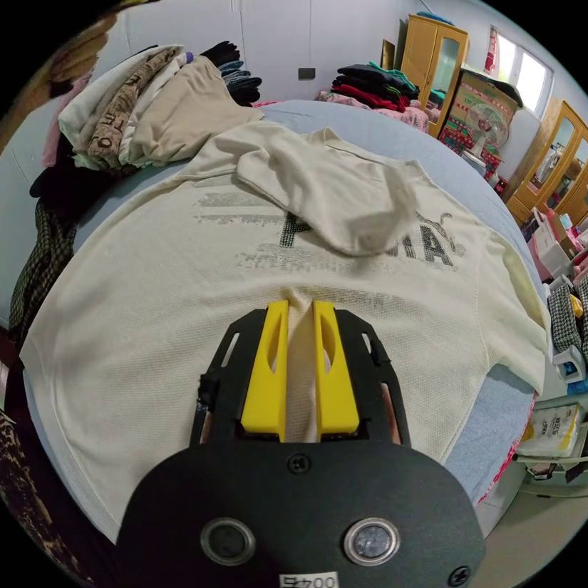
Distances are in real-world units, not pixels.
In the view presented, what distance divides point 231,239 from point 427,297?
23.7 cm

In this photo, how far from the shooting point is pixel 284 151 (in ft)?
1.068

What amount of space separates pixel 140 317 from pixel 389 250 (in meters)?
0.304

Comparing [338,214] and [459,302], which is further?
[338,214]

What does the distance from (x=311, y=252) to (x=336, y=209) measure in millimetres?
84

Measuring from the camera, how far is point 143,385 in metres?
0.156

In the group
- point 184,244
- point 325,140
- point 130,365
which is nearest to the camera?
point 130,365

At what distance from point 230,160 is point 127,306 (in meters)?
0.323

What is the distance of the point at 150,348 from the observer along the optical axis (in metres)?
0.174

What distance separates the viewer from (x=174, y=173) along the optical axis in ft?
1.106

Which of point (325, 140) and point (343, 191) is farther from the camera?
point (325, 140)

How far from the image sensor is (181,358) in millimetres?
170

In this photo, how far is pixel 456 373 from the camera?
147 millimetres

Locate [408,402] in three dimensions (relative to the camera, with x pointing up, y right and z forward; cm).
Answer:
(-9.3, 10.0, 14.0)

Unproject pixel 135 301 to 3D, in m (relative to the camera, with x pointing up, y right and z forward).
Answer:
(-0.005, -0.197, 0.202)

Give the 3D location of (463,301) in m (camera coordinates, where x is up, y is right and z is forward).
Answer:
(-0.003, 0.199, 0.184)

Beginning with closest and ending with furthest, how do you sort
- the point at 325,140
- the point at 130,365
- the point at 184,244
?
the point at 130,365 → the point at 184,244 → the point at 325,140

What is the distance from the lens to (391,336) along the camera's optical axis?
0.170 m

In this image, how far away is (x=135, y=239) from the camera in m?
0.255

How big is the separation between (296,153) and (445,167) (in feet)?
1.220

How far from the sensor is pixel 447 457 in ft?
0.360

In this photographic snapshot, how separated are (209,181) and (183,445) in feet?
1.248
